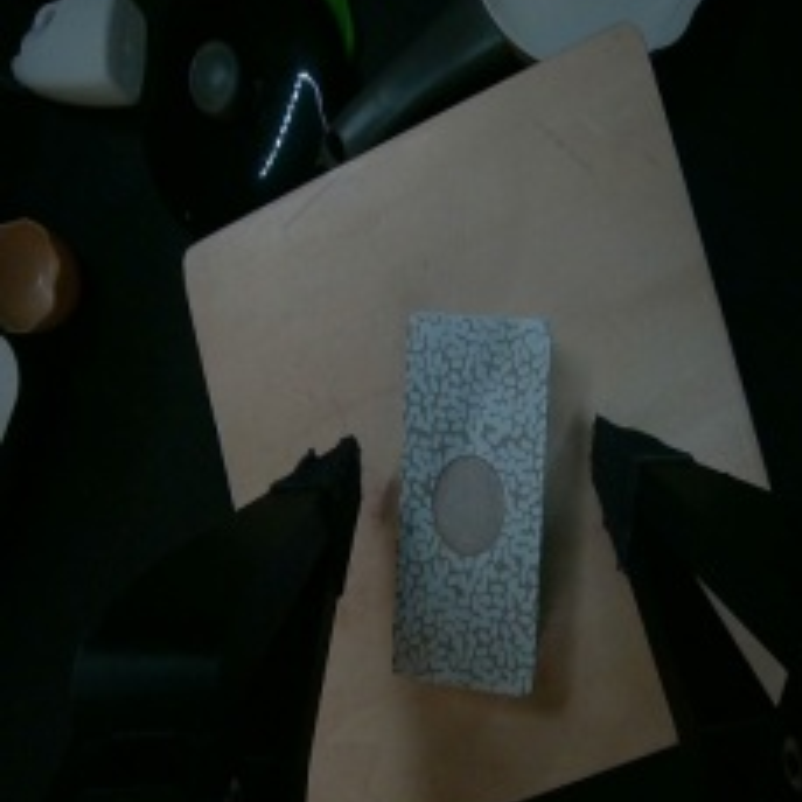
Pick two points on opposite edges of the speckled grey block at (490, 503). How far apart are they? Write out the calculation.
Physical size ≈ 3.2 cm
Edge pixels: (404, 500), (540, 506)
Size in pixels = √((540 - 404)² + (506 - 500)²) = 136 px
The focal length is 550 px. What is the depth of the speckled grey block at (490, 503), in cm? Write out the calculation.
Distance = focal length · physical size / size in pixels = 550 · 3.2 / 136 = 12.9 cm
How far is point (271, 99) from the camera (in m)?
0.279
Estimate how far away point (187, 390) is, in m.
0.298
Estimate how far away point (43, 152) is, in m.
0.321
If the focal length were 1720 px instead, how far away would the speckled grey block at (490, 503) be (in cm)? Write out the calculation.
Distance = focal length · physical size / size in pixels = 1720 · 3.2 / 136 = 40.5 cm
